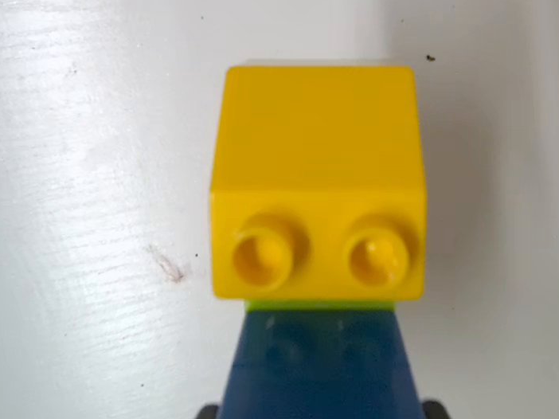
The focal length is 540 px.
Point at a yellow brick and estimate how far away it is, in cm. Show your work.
Pixel: (315, 166)
Edges: (212, 184), (423, 183)
Apparent size = sqrt((423 - 212)^2 + (184 - 183)^2) = 211 px
True size ≈ 3.3 cm
Distance = focal length * true size / apparent size = 540 * 3.3 / 211 = 8.4 cm
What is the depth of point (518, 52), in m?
0.20
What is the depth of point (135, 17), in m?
0.18
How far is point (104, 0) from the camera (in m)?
0.18
